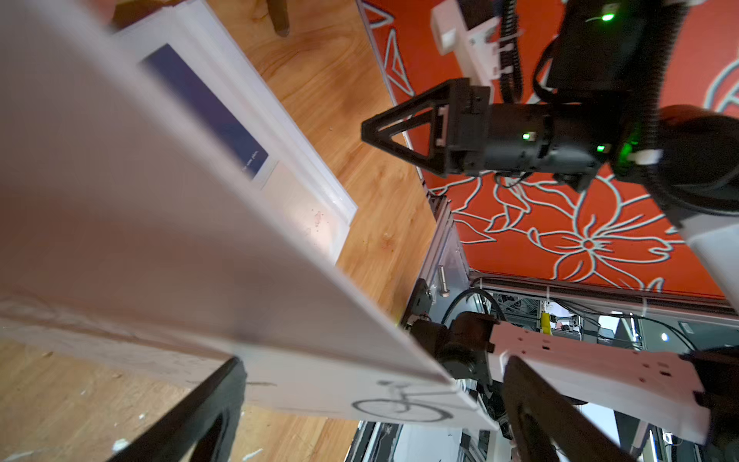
Operator: please estimate depth for the point at [426, 323]
Answer in a sentence.
Robot: It's about 17.6 inches away.
Operator: How far away from the viewer does the point at [211, 376] sit? Tell me briefly.
Robot: About 3.2 inches.
Operator: whats closer to the camera the point at [569, 21] or the point at [468, 424]
Tell me briefly.
Robot: The point at [468, 424].
Operator: Which is at less depth: the point at [487, 332] or the point at [202, 438]? Answer in a sentence.
Robot: The closer one is the point at [202, 438].
Operator: What's the z-distance of the point at [442, 36] from the camera? Tell me briefly.
Robot: Close to 9.4 inches.
Operator: How far is the point at [569, 21] away from the point at [202, 438]? Tell me briefly.
Robot: 12.6 inches or so.
